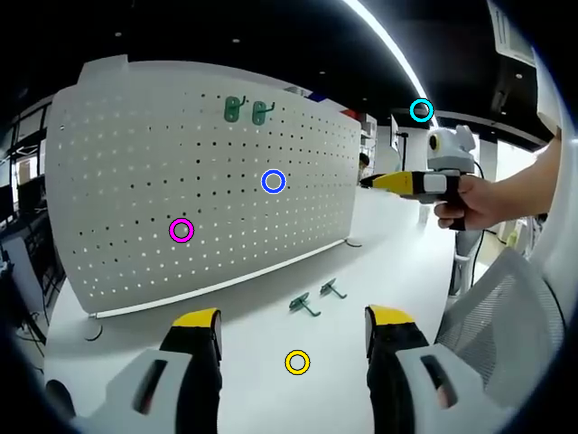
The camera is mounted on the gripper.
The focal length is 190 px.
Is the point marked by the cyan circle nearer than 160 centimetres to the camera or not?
No.
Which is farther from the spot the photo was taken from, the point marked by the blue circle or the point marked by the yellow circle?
The point marked by the blue circle.
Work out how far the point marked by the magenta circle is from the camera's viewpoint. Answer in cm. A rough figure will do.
26 centimetres.
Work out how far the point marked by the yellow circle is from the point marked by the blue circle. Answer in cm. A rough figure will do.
30 centimetres.
